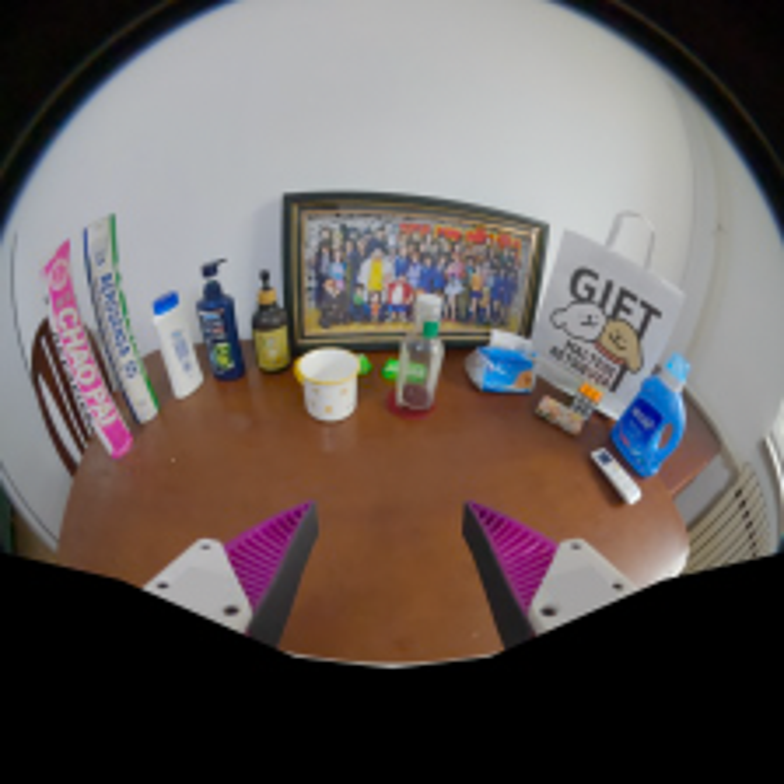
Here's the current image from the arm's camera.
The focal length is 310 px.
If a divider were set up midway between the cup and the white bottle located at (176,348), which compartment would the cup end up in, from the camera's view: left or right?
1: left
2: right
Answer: 2
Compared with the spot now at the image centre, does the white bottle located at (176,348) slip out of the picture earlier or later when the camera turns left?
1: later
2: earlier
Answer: 1
